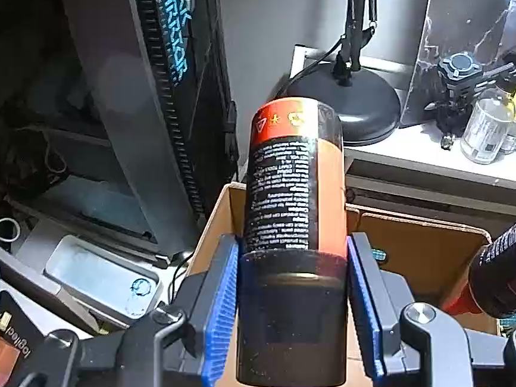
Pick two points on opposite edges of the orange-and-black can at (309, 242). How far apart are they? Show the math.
Physical span ≈ 3.0 cm
Edges: (243, 242), (346, 243)
Span in the image = √((346 − 243)² + (243 − 242)²) = 103 px
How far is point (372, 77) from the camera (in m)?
0.475
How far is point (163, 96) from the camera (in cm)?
35.0
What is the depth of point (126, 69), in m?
0.314
